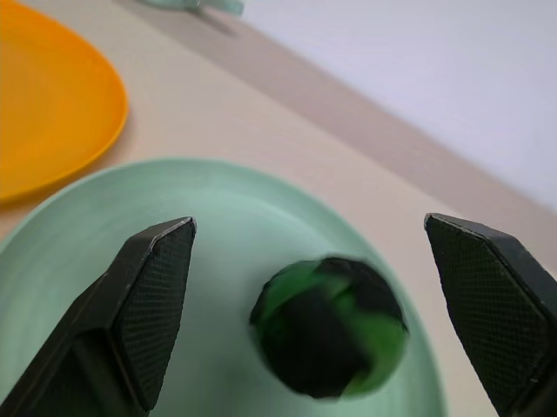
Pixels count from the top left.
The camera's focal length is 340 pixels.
**Question:** Is the spot at pixel 338,162 nearer to the camera than the spot at pixel 538,380, or the other way round?
**Answer:** The spot at pixel 538,380

**Question:** In this picture, how far from the camera is the small dark green toy ball in m?
**Answer:** 0.111 meters

**Question:** the depth at the spot at pixel 63,186 in m?
**Answer:** 0.165 meters

